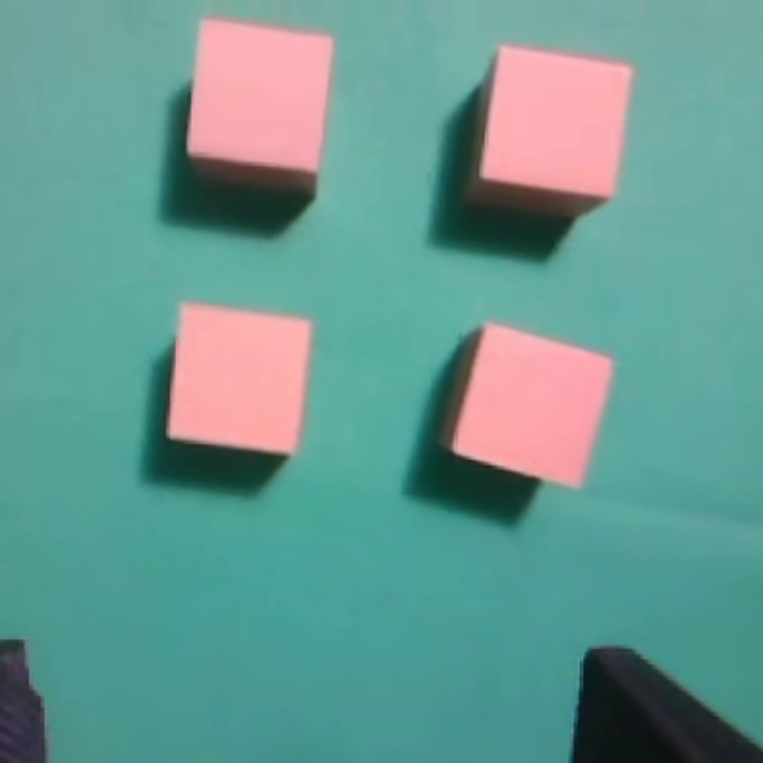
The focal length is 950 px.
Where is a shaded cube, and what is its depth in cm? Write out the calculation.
Pixel: (261, 76)
Edge pixels: (191, 96), (325, 113)
Apparent size = sqrt((325 - 191)^2 + (113 - 96)^2) = 135 px
True size: about 3.1 cm
Depth = focal length * true size / apparent size = 950 * 3.1 / 135 = 21.8 cm
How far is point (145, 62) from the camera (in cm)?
24.6
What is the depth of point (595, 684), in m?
0.110
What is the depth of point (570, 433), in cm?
22.5
